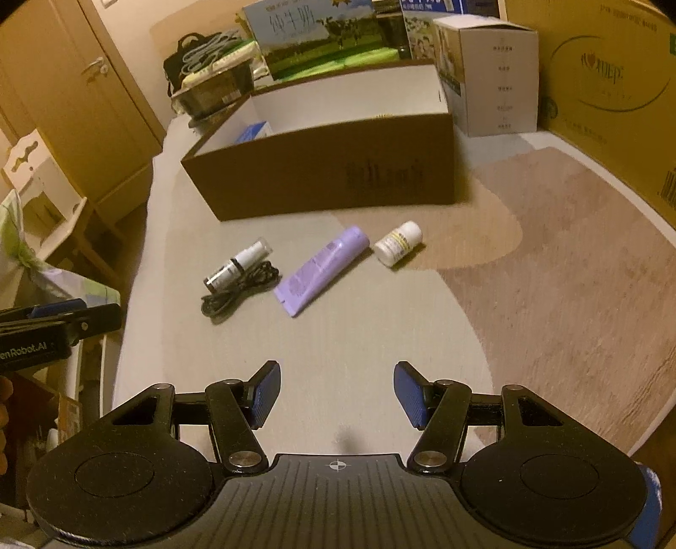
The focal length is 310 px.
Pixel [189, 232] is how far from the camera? 0.464 metres or so.
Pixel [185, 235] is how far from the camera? 0.465 metres or so.
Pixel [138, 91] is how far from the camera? 1.260 metres or so.
